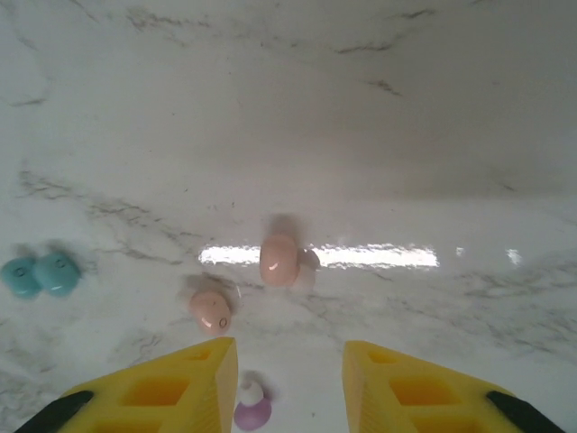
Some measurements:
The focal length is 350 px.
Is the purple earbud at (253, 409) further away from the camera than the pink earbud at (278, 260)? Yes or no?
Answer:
yes
